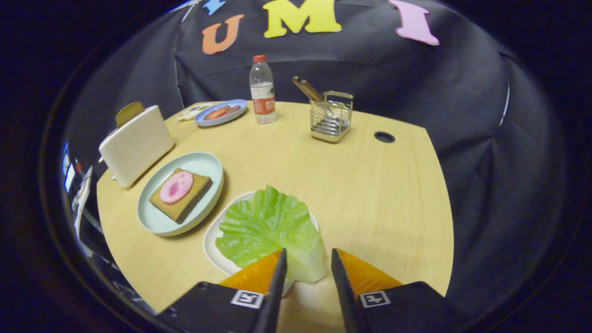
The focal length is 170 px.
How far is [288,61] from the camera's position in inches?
23.70

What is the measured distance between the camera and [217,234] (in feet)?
0.64

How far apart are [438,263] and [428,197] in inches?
5.46

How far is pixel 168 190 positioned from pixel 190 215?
0.254 ft

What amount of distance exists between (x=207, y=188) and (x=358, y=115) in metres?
0.48

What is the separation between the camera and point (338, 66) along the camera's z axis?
543mm

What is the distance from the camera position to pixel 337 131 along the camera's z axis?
0.36 metres

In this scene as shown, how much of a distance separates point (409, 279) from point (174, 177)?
1.365 ft

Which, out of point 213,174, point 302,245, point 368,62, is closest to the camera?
point 302,245

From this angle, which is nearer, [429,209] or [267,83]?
[429,209]

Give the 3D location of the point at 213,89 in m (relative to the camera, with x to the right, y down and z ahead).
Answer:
(-0.511, -0.544, 0.830)

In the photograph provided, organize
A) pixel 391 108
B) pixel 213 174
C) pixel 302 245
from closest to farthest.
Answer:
pixel 302 245, pixel 213 174, pixel 391 108

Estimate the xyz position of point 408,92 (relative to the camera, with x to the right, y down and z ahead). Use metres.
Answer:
(0.427, -0.346, 0.488)

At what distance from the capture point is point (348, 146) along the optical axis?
35.6cm

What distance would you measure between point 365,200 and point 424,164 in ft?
0.65

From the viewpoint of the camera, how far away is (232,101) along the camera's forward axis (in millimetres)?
612

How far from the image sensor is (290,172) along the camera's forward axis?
298 millimetres

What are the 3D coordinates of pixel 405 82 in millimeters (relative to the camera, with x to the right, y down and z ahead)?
(404, -385, 468)

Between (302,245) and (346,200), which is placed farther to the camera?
(346,200)

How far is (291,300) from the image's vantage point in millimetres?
124

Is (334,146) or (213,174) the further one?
(334,146)

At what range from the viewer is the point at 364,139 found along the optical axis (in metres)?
0.38

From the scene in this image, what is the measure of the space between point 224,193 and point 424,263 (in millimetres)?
327
